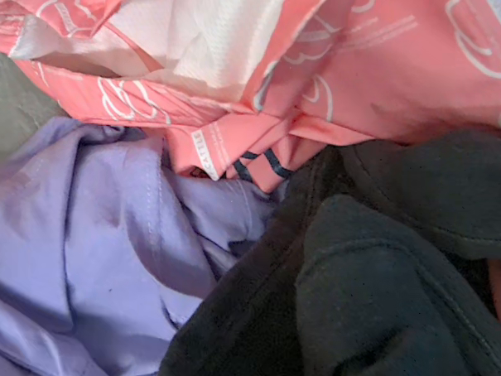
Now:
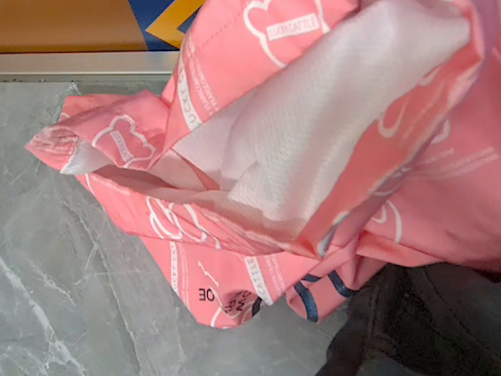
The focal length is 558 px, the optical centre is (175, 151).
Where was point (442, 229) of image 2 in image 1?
[367, 102]
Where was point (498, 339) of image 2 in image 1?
[412, 200]
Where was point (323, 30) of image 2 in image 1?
out of view
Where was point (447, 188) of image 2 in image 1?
[371, 61]
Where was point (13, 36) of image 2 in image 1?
out of view
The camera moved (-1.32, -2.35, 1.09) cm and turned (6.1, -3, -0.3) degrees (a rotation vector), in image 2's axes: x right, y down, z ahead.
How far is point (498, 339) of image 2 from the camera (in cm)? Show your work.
In image 1: (412, 200)
Lens distortion: small, but non-square pixels can throw off triangulation
Estimated depth ≈ 21.4 cm
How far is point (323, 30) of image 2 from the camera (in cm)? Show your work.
In image 1: out of view, so can't triangulate
Estimated depth ≈ 16.5 cm
